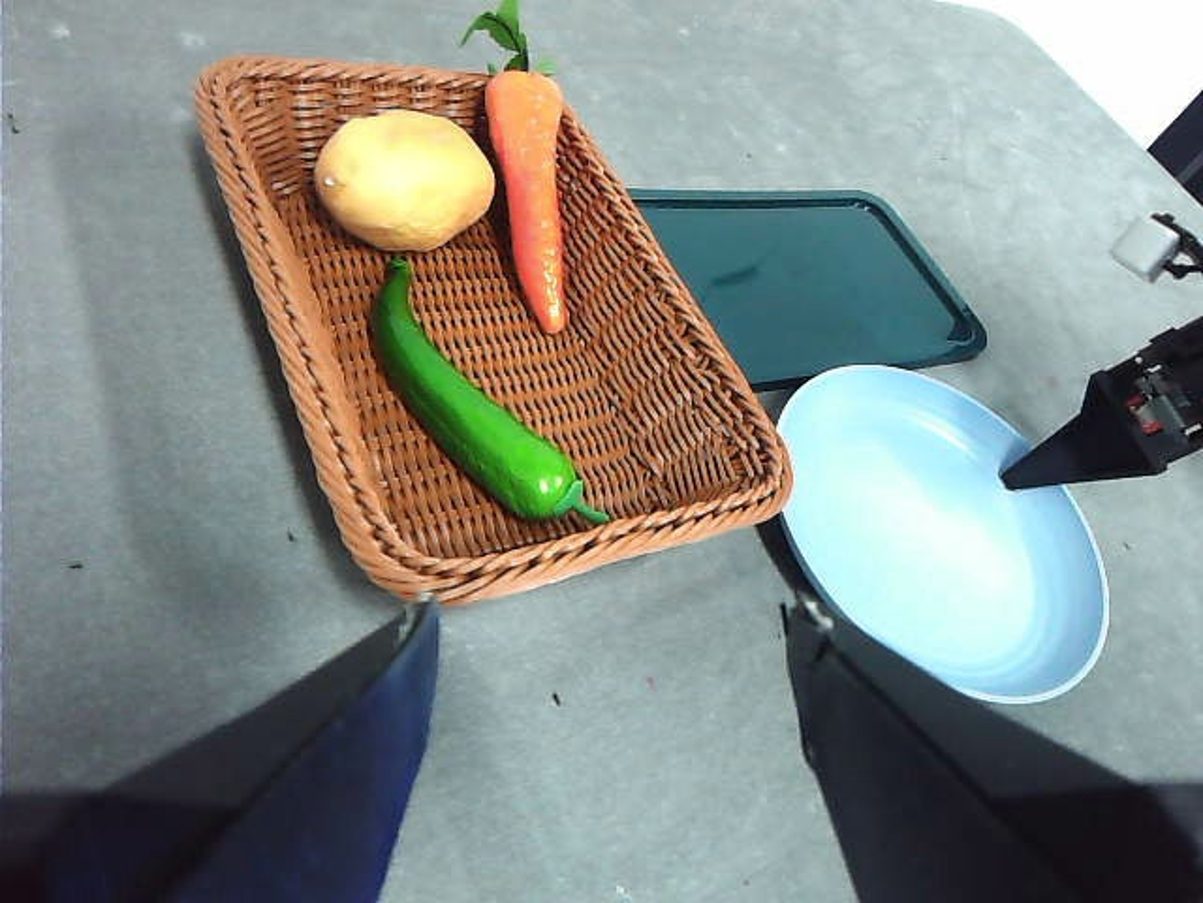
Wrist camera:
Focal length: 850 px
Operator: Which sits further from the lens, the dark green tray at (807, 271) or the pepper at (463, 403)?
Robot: the dark green tray
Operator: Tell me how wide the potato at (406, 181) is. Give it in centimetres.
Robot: 7.5 centimetres
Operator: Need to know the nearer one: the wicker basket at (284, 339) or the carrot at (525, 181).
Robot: the wicker basket
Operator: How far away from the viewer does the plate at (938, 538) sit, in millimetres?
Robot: 469 millimetres
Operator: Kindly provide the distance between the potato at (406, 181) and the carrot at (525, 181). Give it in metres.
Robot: 0.068 metres
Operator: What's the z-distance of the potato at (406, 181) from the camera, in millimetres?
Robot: 385 millimetres
